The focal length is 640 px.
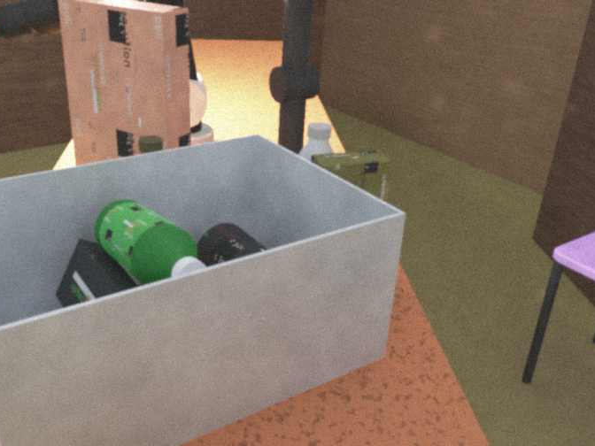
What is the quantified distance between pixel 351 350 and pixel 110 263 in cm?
26.3

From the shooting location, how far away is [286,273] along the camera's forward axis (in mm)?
547

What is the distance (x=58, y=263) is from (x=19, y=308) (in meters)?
0.066

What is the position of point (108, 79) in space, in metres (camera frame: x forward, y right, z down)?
(0.888, -0.267, -0.204)

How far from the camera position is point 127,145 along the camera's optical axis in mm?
918

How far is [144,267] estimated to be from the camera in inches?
22.63

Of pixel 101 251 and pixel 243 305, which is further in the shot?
pixel 101 251

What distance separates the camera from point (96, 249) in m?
0.671

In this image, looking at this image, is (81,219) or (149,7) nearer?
(81,219)

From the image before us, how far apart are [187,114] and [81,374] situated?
1.689 ft

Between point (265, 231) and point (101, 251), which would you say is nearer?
point (101, 251)

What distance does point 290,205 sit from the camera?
2.498 feet

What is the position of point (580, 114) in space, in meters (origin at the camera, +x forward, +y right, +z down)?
(2.521, 1.086, -0.417)

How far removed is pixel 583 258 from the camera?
70.24 inches

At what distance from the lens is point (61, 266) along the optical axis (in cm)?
70.1

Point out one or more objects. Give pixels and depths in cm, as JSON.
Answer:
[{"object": "bottle", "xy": [145, 242], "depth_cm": 57.7}, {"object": "box", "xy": [125, 75], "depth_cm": 87.1}]

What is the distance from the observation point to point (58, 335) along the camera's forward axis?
43.8 centimetres

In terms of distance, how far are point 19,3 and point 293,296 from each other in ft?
2.478
